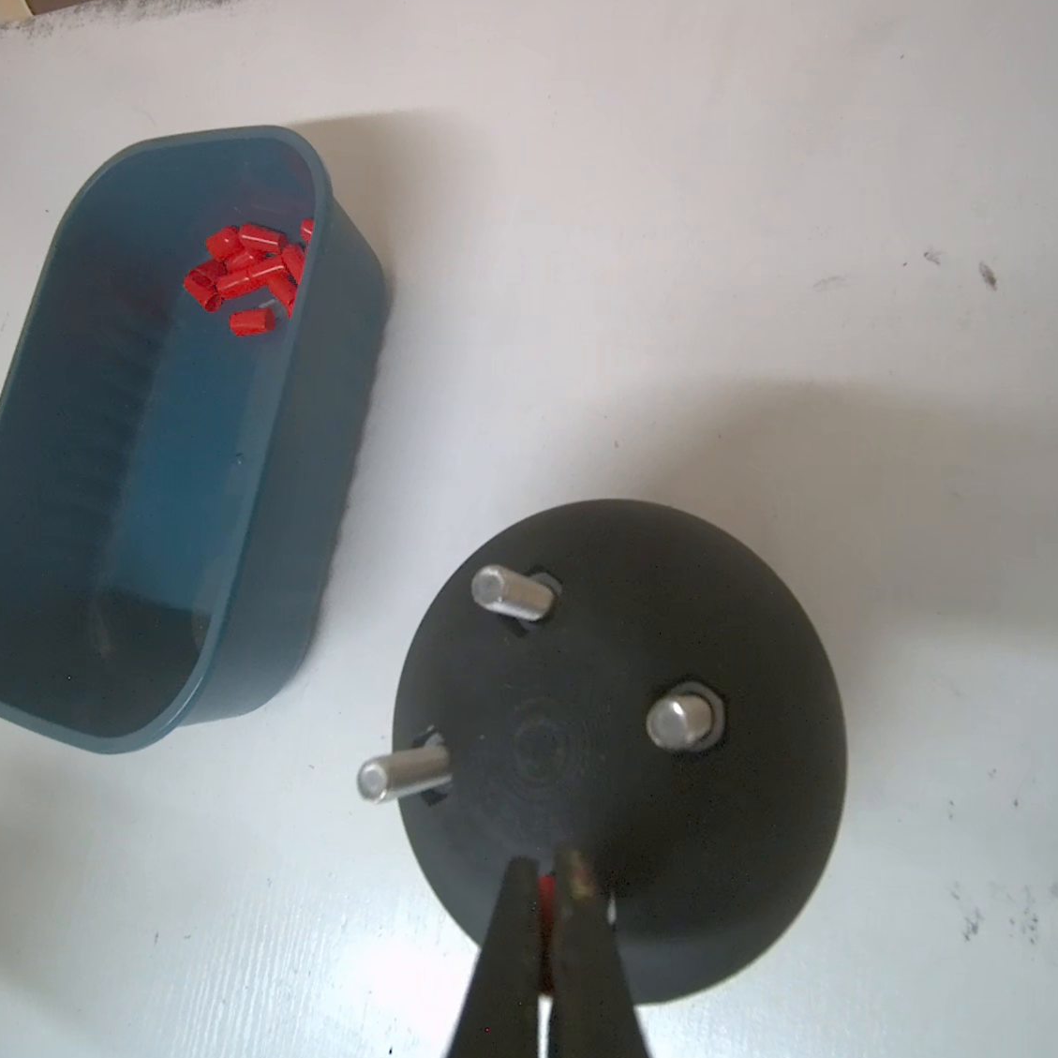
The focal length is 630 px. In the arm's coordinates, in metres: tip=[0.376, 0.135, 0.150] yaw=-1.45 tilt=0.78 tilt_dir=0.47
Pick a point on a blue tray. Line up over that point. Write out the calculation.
Blue tray: at (149, 529)
Going straight down, the gripper lands at: (588, 855)
Gap right in the image ≈ -0.267 m
Gap up in the image ≈ 0.111 m
Image right, in the arm's axes = (cos(yaw), sin(yaw)) = (cos(-1.45), sin(-1.45)) = (0.121, -0.993)
Image up, in the arm's axes = (-sin(yaw), cos(yaw)) = (0.993, 0.121)
Move = gap right × image right + gap up × image up = -0.267 × (0.121, -0.993) + 0.111 × (0.993, 0.121) = (0.078, 0.279) m
Goal = tip + move = (0.376, 0.135) + (0.078, 0.279) = (0.454, 0.414) m
Distance to move = √(0.078² + 0.279²) = 0.290 m
Lined up before moving (within 0.02 m)? 0.290 ≥ 0.02, so no
